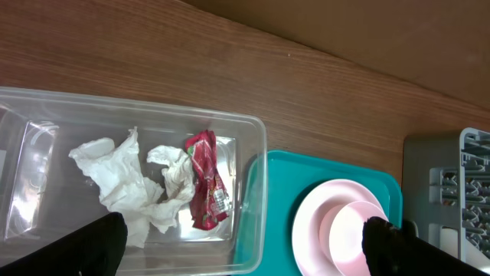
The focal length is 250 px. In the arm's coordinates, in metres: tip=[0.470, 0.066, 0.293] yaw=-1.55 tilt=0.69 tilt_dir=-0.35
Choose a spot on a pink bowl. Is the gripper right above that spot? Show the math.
Pink bowl: pixel (344, 219)
Going straight down, the gripper lands at: (191, 194)
Offset right in the picture: about 0.237 m
Offset up in the picture: about -0.039 m
Picture right, in the arm's axes = (cos(yaw), sin(yaw)) = (cos(-1.55), sin(-1.55)) = (0.021, -1.000)
Picture up, in the arm's axes = (-sin(yaw), cos(yaw)) = (1.000, 0.021)
Move = offset right * picture right + offset up * picture up = 0.237 * (0.021, -1.000) + (-0.039) * (1.000, 0.021) = (-0.034, -0.238) m
Target = tip + move = (0.470, 0.066) + (-0.034, -0.238) = (0.436, -0.172) m
Distance to move = sqrt((-0.034)^2 + (-0.238)^2) = 0.240 m
Lined up (within 0.02 m)? 0.240 >= 0.02, so no
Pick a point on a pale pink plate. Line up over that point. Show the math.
Pale pink plate: pixel (339, 192)
Going straight down, the gripper lands at: (191, 194)
Offset right in the picture: about 0.253 m
Offset up in the picture: about 0.003 m
Picture right, in the arm's axes = (cos(yaw), sin(yaw)) = (cos(-1.55), sin(-1.55)) = (0.021, -1.000)
Picture up, in the arm's axes = (-sin(yaw), cos(yaw)) = (1.000, 0.021)
Move = offset right * picture right + offset up * picture up = 0.253 * (0.021, -1.000) + 0.003 * (1.000, 0.021) = (0.008, -0.253) m
Target = tip + move = (0.470, 0.066) + (0.008, -0.253) = (0.478, -0.187) m
Distance to move = sqrt(0.008^2 + (-0.253)^2) = 0.253 m
Lined up already (within 0.02 m)? 0.253 >= 0.02, so no
